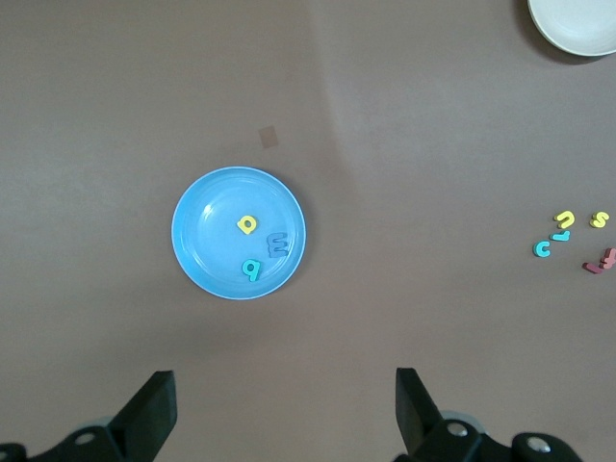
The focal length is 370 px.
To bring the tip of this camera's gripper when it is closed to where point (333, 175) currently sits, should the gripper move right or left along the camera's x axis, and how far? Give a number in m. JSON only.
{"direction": "right", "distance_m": 0.044}

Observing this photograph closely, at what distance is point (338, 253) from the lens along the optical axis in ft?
1.904

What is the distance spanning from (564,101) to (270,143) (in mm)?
448

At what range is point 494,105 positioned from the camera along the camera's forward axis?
55.8 centimetres

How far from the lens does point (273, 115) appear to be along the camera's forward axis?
0.555m

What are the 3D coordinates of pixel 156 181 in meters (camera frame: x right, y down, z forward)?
(-0.234, -0.082, 0.564)

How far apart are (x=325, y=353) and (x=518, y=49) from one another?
1.798 feet

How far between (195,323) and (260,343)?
0.349ft

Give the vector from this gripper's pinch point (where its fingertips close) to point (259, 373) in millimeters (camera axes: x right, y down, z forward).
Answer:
(-73, 161, 436)

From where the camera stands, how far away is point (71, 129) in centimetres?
55.3

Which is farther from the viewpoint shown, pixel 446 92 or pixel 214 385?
pixel 214 385

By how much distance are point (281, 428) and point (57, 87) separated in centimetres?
63.2

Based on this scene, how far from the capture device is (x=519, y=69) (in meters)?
0.552

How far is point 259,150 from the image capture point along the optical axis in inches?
22.08

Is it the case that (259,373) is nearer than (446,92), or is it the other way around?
(446,92)

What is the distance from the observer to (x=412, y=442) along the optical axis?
0.125m

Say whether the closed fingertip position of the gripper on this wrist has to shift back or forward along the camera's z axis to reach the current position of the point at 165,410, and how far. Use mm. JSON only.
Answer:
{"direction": "back", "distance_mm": 25}

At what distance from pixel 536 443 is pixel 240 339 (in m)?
0.538

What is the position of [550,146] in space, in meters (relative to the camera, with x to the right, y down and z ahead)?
(0.366, -0.135, 0.566)

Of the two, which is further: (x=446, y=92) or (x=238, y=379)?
(x=238, y=379)

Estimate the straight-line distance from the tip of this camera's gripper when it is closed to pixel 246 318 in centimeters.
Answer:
44.0

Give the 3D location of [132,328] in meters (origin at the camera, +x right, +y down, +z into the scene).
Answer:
(-0.284, 0.148, 0.589)

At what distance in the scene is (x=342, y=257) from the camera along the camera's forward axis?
0.581 m

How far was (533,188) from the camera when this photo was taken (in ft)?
1.879
